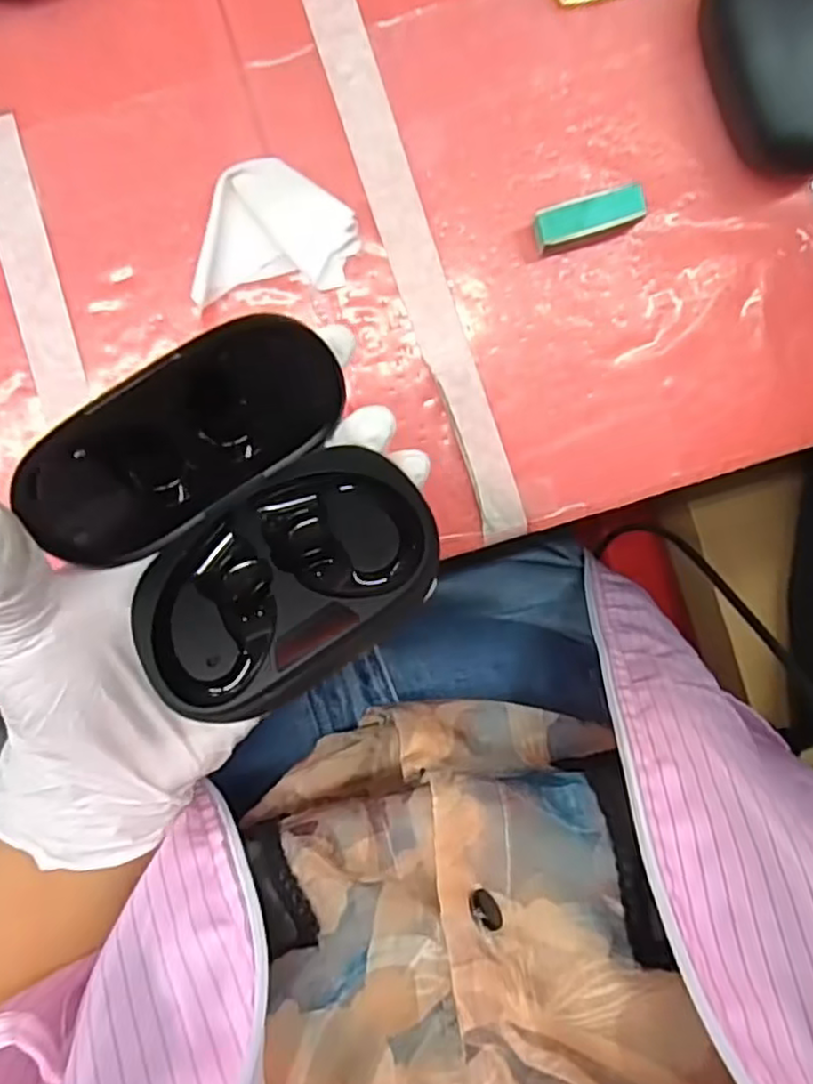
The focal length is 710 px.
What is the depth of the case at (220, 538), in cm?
19.3
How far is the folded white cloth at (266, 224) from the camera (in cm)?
27.1
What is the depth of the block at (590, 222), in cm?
27.5
